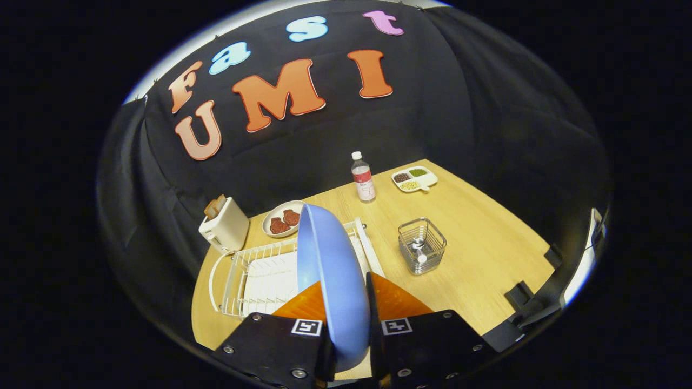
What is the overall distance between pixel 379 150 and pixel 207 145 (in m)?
0.811

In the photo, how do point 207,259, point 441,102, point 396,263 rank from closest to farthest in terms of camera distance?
point 396,263
point 207,259
point 441,102

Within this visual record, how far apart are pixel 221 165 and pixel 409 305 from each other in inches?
34.98

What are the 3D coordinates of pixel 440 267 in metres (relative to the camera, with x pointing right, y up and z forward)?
(0.198, -0.168, 0.332)

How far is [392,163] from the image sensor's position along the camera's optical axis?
2.676 feet

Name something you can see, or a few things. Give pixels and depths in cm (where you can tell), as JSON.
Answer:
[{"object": "white wire dish rack", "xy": [259, 270]}, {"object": "white toaster", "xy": [224, 225], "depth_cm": 46.9}, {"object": "light blue plate", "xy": [329, 270], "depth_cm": 9.3}, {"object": "bottle", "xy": [363, 183], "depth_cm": 54.3}, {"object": "divided snack dish", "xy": [414, 179], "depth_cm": 63.6}, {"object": "small wire basket", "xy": [422, 246]}]

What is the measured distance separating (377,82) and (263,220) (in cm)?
79.1

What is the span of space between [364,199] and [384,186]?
0.475ft

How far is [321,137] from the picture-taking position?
68.4cm

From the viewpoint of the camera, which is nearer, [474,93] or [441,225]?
[441,225]

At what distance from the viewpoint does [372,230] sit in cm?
49.9

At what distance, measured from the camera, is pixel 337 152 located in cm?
73.7

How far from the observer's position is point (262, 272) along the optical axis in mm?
419

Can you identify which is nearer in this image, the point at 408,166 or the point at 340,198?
the point at 340,198

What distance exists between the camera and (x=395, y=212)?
54.1 centimetres

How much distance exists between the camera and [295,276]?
39.6 cm

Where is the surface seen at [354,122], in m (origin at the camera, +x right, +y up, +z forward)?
(0.017, 0.378, 0.672)

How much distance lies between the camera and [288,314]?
0.245ft
